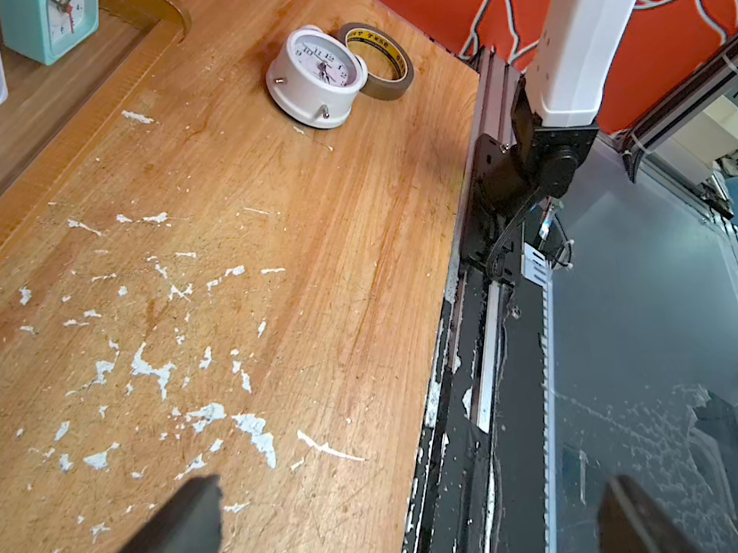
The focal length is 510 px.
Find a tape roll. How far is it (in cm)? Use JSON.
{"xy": [383, 89], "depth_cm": 57.2}
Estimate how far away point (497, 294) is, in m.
0.505
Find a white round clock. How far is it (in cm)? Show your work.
Position in the image: (317, 74)
Edge pixels: (278, 55), (353, 101)
Size in the image = sqrt((353 - 278)^2 + (101 - 55)^2) = 88 px
True size: about 7.8 cm
Depth = focal length * true size / size in the image = 510 * 7.8 / 88 = 45.2 cm
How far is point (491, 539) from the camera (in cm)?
36.4
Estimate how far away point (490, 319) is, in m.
0.482
